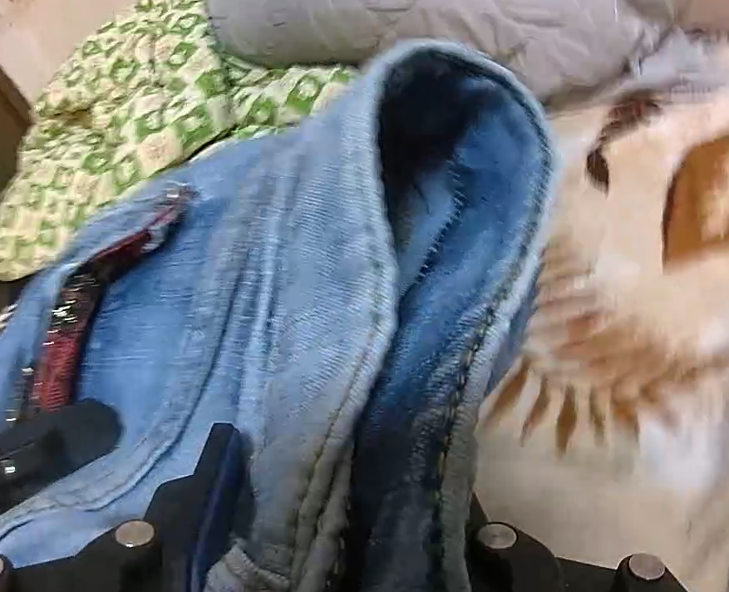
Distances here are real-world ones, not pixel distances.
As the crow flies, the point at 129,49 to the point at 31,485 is 0.670 m.
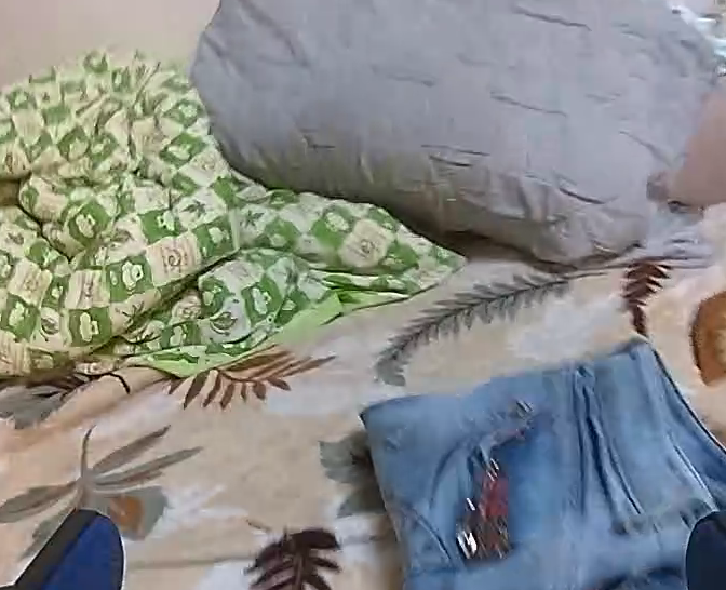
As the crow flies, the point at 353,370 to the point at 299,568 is 0.213 m.
